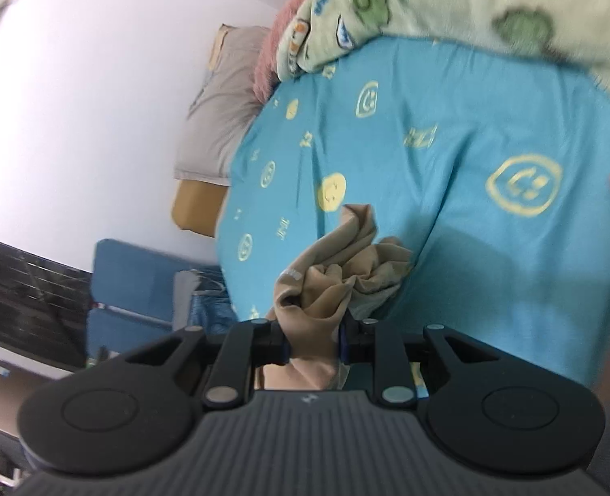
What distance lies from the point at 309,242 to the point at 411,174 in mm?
215

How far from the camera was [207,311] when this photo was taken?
1118mm

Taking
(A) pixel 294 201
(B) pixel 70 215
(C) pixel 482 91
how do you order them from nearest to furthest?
(C) pixel 482 91 < (A) pixel 294 201 < (B) pixel 70 215

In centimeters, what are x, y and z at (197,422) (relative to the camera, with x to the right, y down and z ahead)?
(-2.1, 3.4, 4.9)

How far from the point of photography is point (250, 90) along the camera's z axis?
1.002m

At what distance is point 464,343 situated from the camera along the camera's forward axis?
0.078 meters

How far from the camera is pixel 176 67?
1.050 meters

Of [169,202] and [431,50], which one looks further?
[169,202]

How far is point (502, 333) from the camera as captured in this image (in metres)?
0.202

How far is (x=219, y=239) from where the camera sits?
41.87 inches

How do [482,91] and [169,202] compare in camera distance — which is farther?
[169,202]

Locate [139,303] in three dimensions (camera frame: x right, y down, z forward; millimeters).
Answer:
(-851, 288, 1366)

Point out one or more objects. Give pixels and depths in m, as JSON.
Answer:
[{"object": "blue chair", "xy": [144, 293], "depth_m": 1.361}, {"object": "bedspread", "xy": [448, 168], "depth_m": 0.280}]

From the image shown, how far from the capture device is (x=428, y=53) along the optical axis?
14.20 inches

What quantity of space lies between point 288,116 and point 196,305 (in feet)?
2.494

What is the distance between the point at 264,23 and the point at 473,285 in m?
1.404

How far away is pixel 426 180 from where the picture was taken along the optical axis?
1.031ft

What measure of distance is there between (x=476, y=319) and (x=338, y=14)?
0.643 meters
